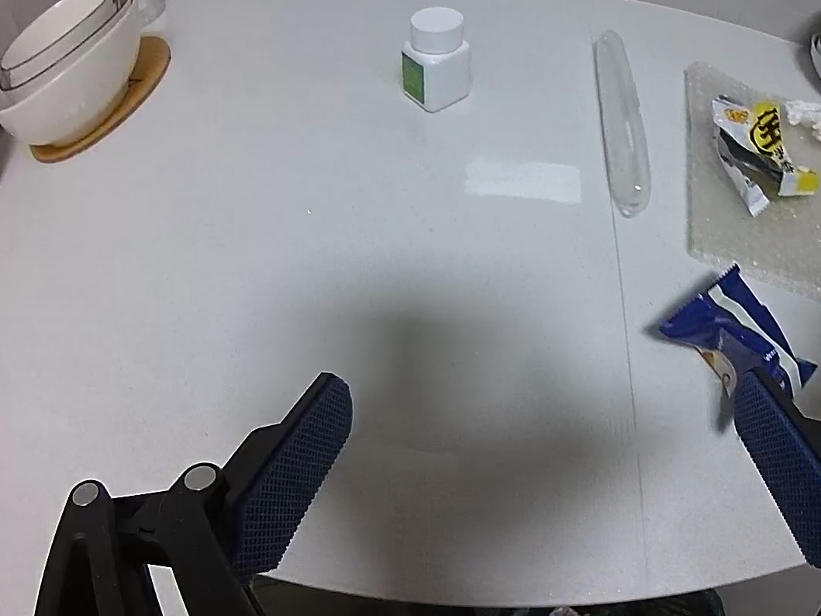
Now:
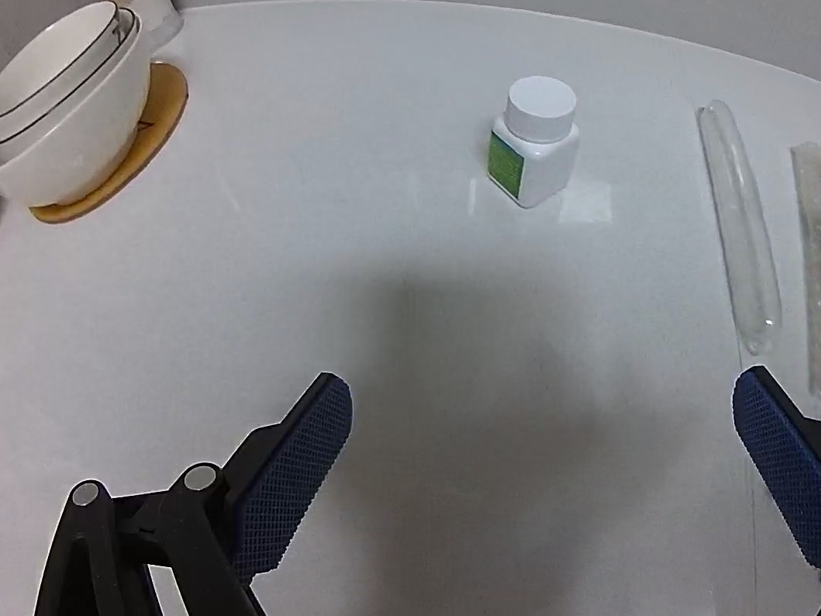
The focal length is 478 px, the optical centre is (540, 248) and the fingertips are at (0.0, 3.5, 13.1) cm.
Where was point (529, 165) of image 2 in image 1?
[429, 73]
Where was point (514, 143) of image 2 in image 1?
[416, 57]
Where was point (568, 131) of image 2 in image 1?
[460, 44]
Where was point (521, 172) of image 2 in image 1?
[423, 80]
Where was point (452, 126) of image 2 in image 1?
[378, 63]
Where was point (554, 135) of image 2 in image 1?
[448, 47]
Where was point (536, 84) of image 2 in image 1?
[434, 12]
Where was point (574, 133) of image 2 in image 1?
[465, 46]
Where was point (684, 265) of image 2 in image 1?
[567, 150]
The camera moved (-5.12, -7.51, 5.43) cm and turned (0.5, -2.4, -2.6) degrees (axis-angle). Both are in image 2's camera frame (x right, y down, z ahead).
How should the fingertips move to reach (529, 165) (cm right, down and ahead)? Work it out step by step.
Same point in image 1: (429, 73)
Lens distortion: too large to triangulate
Depth by eye ≈ 25.3 cm
Right of the camera = (x - centre x) × depth / focal length = (529 - 540) × 25.3 / 478 = -0.6 cm
Down from the camera = (y - centre y) × depth / focal length = (165 - 248) × 25.3 / 478 = -4.4 cm
From the fingertips = (right, down, depth) - fingertips = (-0.6, -4.4, 25.3) - (0.0, 3.5, 13.1) = (-0.6, -7.9, 12.2) cm
Between the fingers? no
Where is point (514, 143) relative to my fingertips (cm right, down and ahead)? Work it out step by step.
Same point in image 1: (416, 57)
Lens distortion: too large to triangulate
Depth by eye ≈ 25.0 cm
Right of the camera = (x - centre x) × depth / focal length = (514 - 540) × 25.0 / 478 = -1.4 cm
Down from the camera = (y - centre y) × depth / focal length = (143 - 248) × 25.0 / 478 = -5.5 cm
From the fingertips = (right, down, depth) - fingertips = (-1.4, -5.5, 25.0) - (0.0, 3.5, 13.1) = (-1.4, -9.0, 11.9) cm
Between the fingers? no
